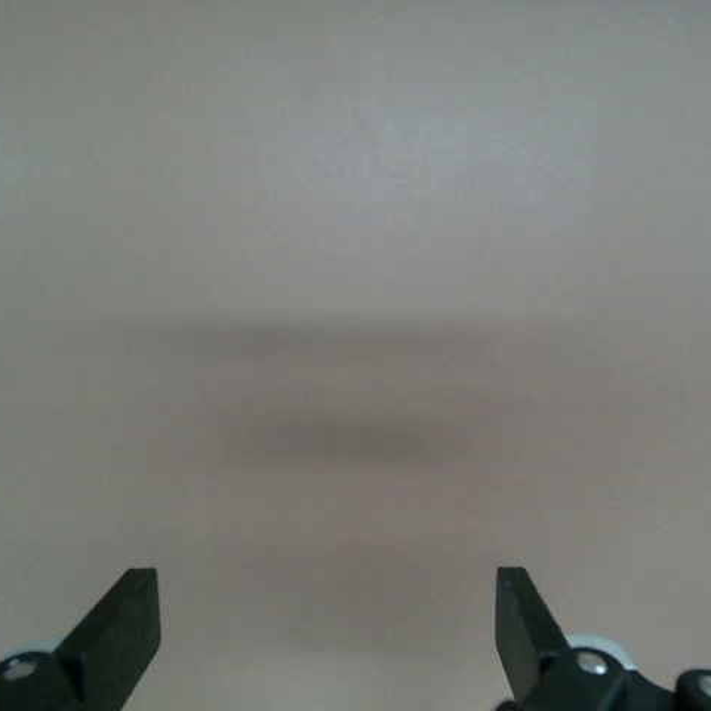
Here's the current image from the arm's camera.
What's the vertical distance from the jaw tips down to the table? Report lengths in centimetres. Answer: 34.5
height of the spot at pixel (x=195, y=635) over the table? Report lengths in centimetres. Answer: 0.0
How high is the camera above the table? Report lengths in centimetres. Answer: 49.2
